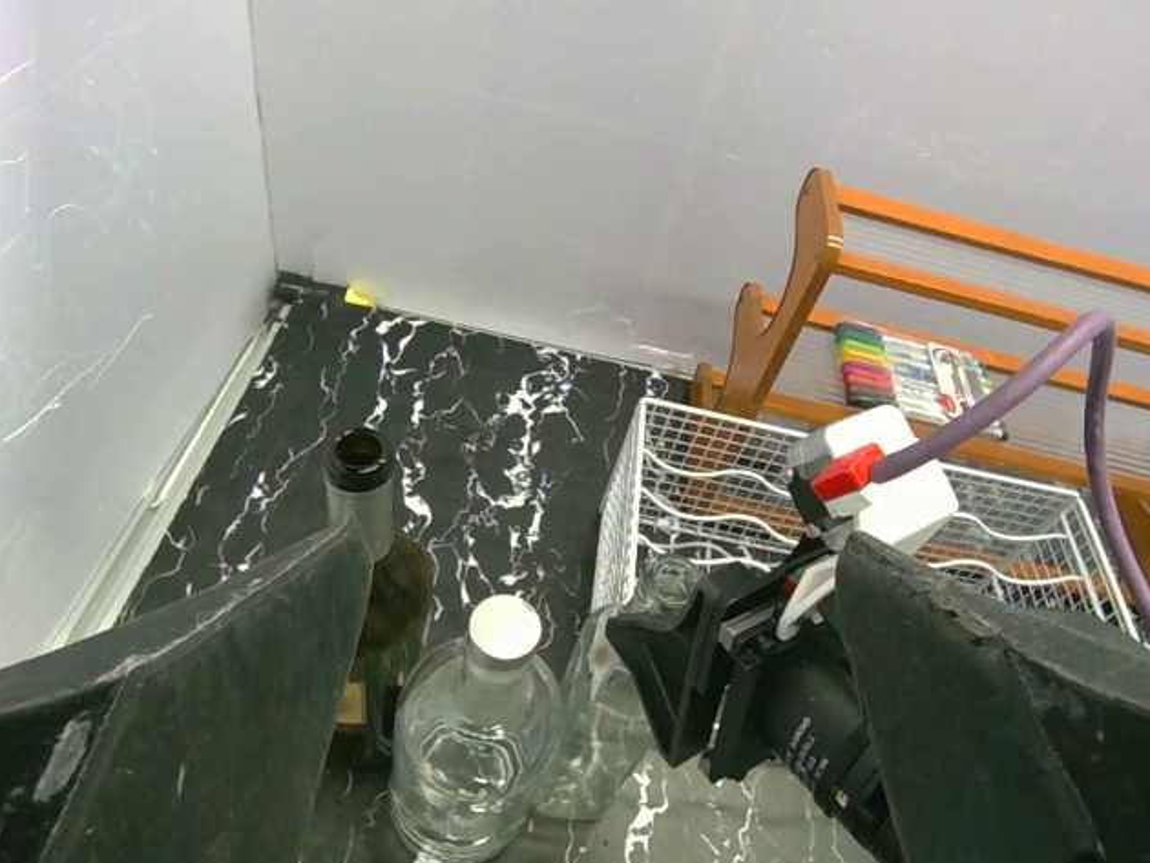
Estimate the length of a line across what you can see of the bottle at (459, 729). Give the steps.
Real span ≈ 8.4 cm
Endpoints: (397, 724), (555, 737)
Span in pixels = √((555 − 397)² + (737 − 724)²) = 159 px
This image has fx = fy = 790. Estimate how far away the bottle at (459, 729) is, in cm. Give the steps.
Distance from the camera = focal length × real span ÷ span in pixels = 790 × 8.4 ÷ 159 = 41.7 cm
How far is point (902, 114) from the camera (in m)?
0.662
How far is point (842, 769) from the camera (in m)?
0.264
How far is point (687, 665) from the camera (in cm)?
31.9
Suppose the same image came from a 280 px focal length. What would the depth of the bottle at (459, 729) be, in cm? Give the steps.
Distance from the camera = focal length × real span ÷ span in pixels = 280 × 8.4 ÷ 159 = 14.8 cm
